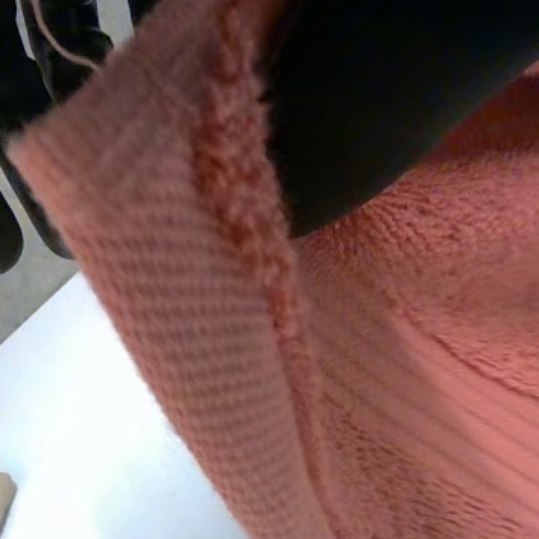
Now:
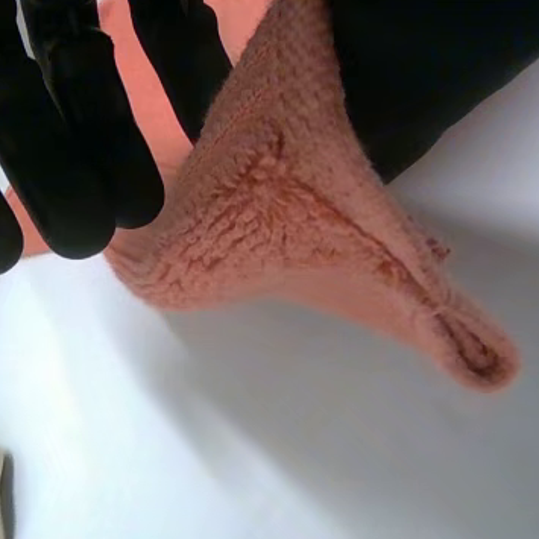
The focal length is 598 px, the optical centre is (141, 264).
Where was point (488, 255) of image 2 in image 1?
out of view
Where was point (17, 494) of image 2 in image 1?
out of view
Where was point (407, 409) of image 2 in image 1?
out of view
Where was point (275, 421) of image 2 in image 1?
out of view
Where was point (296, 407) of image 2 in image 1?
out of view
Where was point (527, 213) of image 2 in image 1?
out of view
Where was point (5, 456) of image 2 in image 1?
out of view
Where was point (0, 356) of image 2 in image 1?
out of view
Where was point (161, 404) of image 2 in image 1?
out of view
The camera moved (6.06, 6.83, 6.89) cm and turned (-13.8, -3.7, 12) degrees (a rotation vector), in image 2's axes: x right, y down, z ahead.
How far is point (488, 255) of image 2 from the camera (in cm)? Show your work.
Same point in image 1: out of view, so can't triangulate
Depth by eye ≈ 14.2 cm
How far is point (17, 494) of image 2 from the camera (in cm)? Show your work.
Same point in image 1: out of view, so can't triangulate
Depth by eye ≈ 24.7 cm
